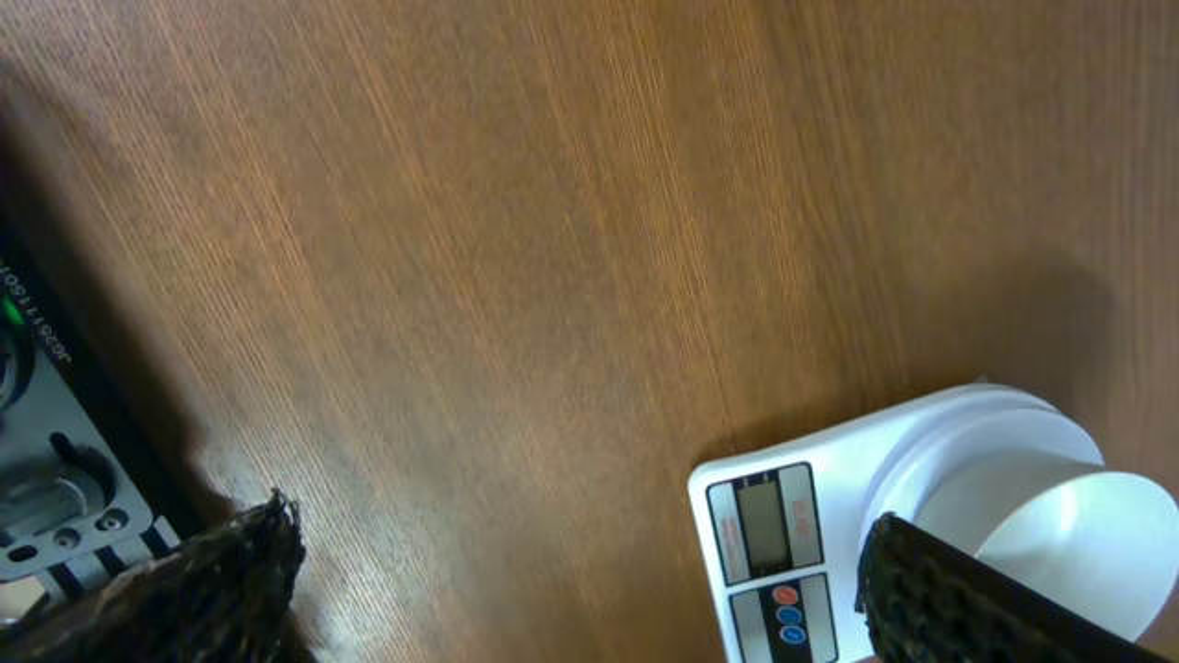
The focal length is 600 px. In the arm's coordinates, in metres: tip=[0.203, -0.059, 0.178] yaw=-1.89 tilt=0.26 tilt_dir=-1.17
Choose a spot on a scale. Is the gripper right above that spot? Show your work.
Scale: pixel (793, 498)
Going straight down, the gripper lands at: (507, 290)
Error right in the image ~ 0.143 m
Error up in the image ~ -0.112 m
Image right, in the arm's axes = (cos(yaw), sin(yaw)) = (cos(-1.89), sin(-1.89)) = (-0.314, -0.949)
Image up, in the arm's axes = (-sin(yaw), cos(yaw)) = (0.949, -0.314)
Move = error right * image right + error up * image up = 0.143 * (-0.314, -0.949) + (-0.112) * (0.949, -0.314) = (-0.151, -0.101) m
Goal = tip + move = (0.203, -0.059) + (-0.151, -0.101) = (0.052, -0.160) m
Distance to move = sqrt((-0.151)**2 + (-0.101)**2) = 0.182 m
Lined up (within 0.02 m)? 0.182 >= 0.02, so no
